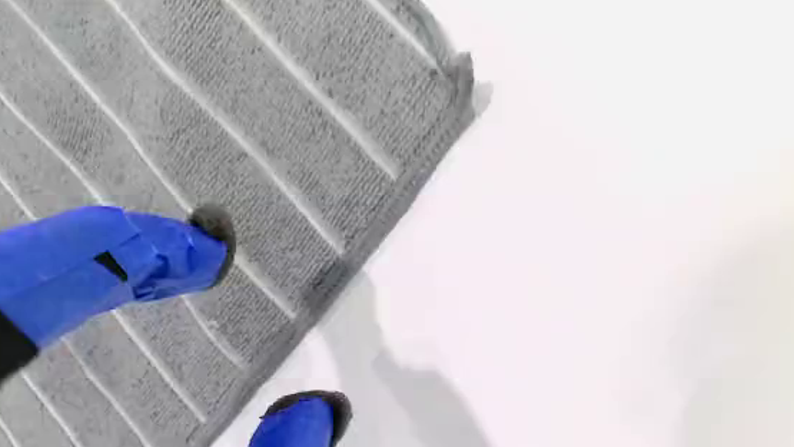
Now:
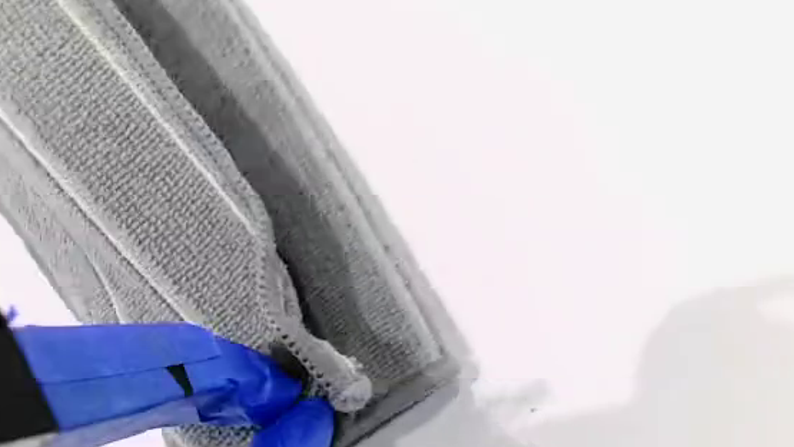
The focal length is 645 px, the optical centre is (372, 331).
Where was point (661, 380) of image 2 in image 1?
out of view
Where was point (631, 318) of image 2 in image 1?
out of view
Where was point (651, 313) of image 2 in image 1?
out of view
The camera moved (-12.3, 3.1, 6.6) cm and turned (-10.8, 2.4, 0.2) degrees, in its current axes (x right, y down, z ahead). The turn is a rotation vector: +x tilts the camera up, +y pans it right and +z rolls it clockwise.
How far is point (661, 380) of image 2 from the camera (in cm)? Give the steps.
Match in image 1: out of view, so can't triangulate
Depth ≈ 16.3 cm
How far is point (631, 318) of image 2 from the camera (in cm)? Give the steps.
Match in image 1: out of view, so can't triangulate
Depth ≈ 16.1 cm
